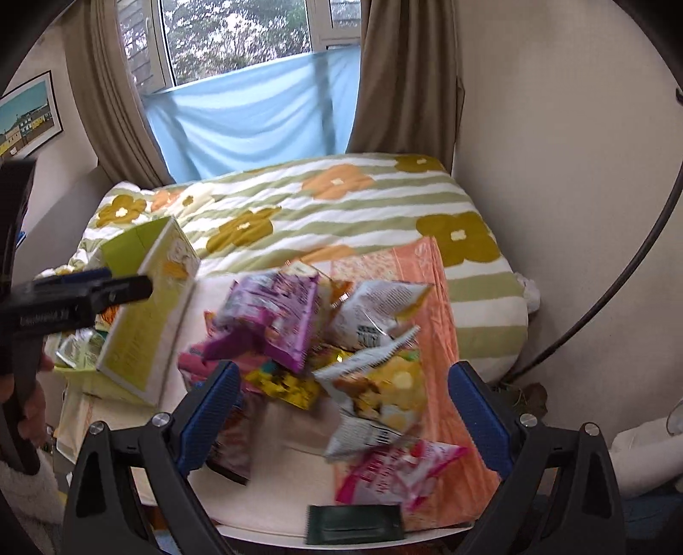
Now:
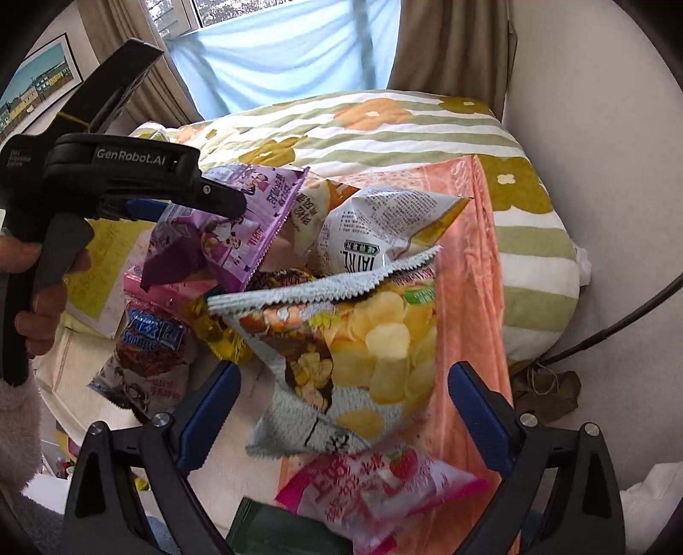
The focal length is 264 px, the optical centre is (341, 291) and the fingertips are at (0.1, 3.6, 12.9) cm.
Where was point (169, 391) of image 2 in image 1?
[238, 440]
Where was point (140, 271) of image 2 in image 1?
[198, 352]
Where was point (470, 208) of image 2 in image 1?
[433, 289]
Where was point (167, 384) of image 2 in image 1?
[237, 435]
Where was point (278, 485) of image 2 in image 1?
[334, 489]
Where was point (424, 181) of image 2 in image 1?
[396, 263]
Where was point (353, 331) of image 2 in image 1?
[385, 378]
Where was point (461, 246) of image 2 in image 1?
[427, 313]
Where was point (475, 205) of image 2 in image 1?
[436, 286]
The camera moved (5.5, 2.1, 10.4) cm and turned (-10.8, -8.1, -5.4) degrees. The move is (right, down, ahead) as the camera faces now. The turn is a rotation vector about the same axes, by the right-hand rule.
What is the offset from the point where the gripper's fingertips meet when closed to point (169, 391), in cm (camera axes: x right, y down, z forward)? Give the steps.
Match in image 1: (238, 440)
Lens distortion: too large to triangulate
Estimated depth: about 17.4 cm
Right of the camera: about -14.5 cm
Down from the camera: about 8.4 cm
Offset = (right, down, depth) - fingertips = (-14.5, 8.4, 17.4) - (0.1, 3.6, 12.9) = (-14.6, 4.8, 4.5) cm
Between the fingers? no
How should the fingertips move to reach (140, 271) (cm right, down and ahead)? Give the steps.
Match in image 1: (198, 352)
Lens distortion: too large to triangulate
Estimated depth: about 19.1 cm
Right of the camera: about -18.7 cm
Down from the camera: about -1.8 cm
Offset = (right, down, depth) - fingertips = (-18.7, -1.8, 19.1) - (0.1, 3.6, 12.9) = (-18.8, -5.4, 6.2) cm
Between the fingers? no
